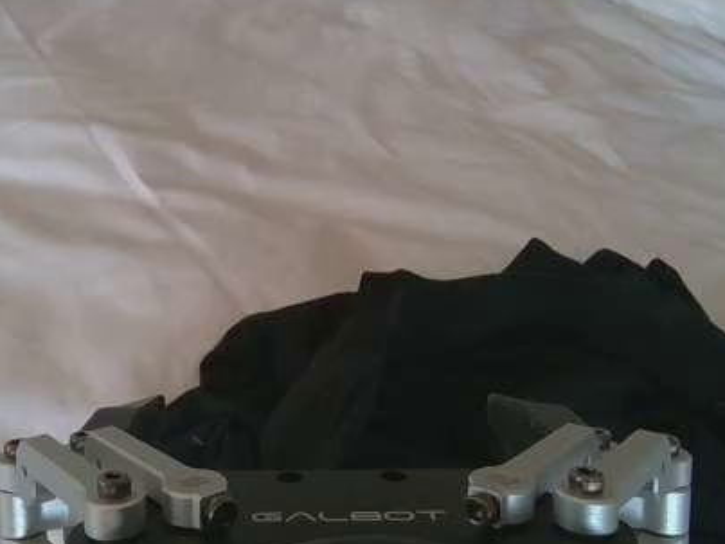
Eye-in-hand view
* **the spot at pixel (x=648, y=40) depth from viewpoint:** 92.6 cm
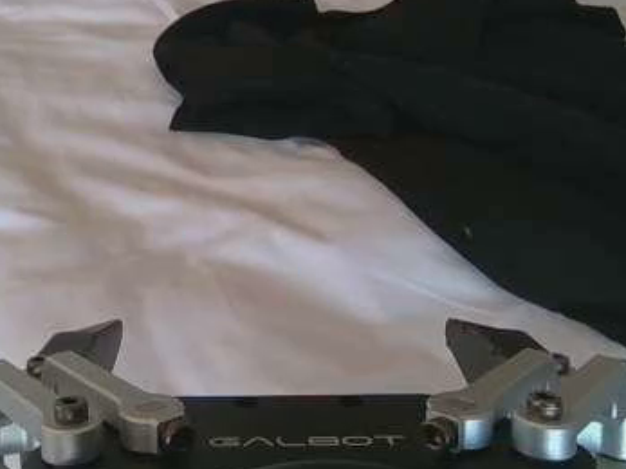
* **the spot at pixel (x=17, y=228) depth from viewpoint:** 45.2 cm
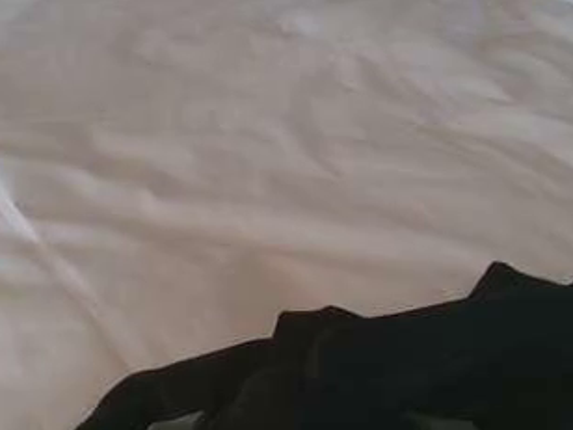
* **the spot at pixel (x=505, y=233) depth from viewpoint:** 47.3 cm
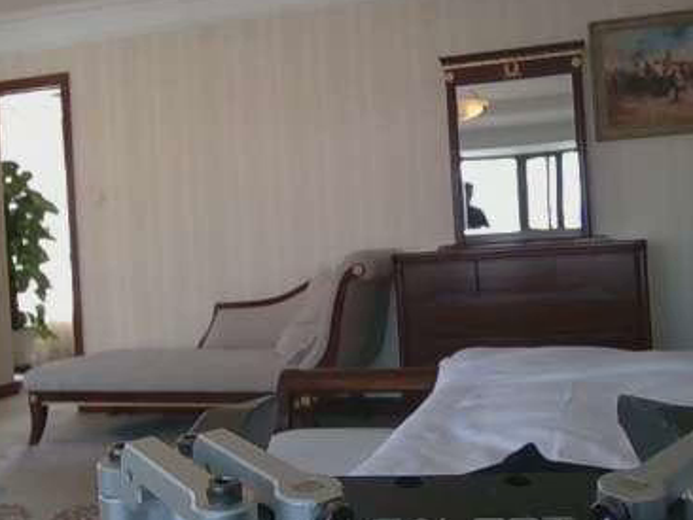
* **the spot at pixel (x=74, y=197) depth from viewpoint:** 460.7 cm
